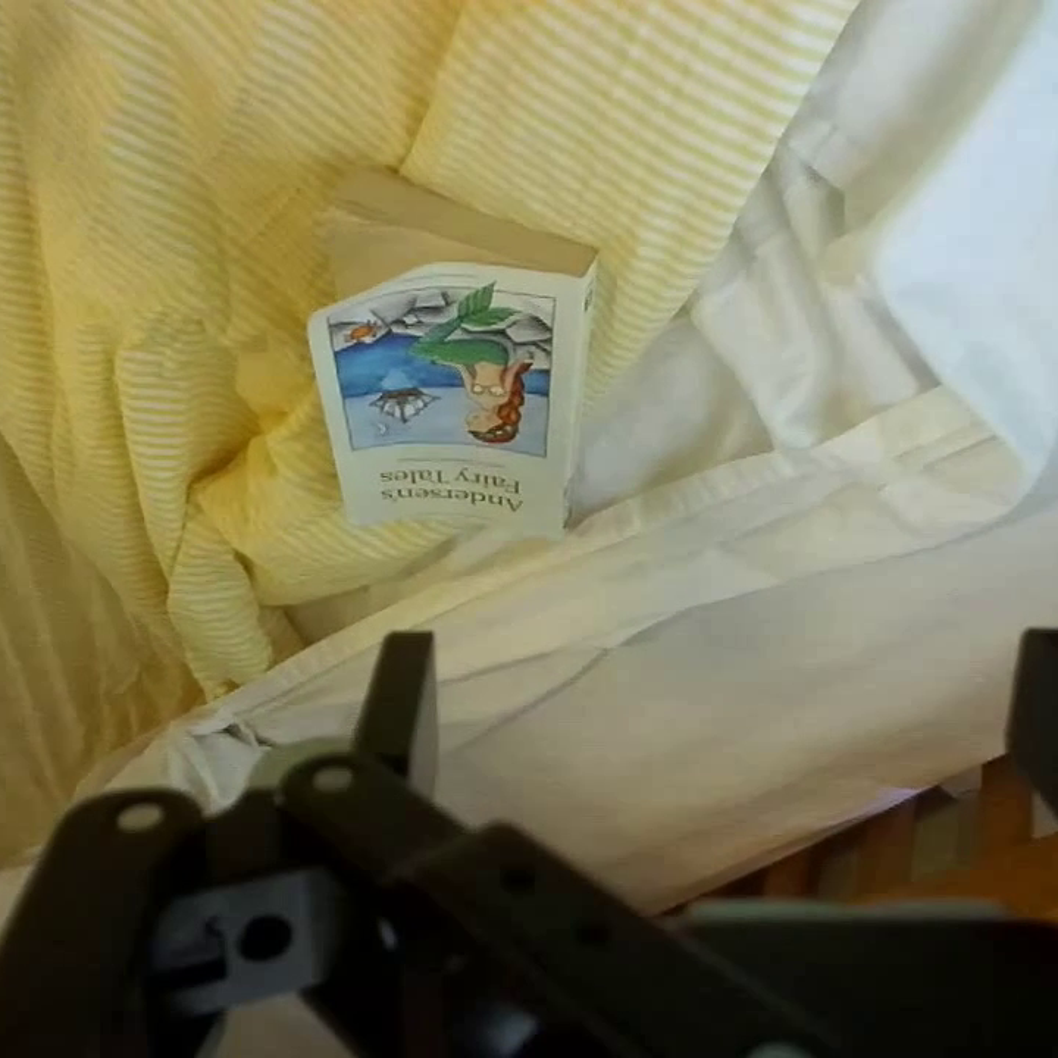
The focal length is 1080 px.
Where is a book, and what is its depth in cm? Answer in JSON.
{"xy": [447, 343], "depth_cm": 51.0}
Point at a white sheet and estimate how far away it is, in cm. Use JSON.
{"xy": [729, 666], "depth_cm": 65.3}
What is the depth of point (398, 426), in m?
0.561
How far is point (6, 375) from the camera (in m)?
0.695
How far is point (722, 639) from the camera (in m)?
0.639
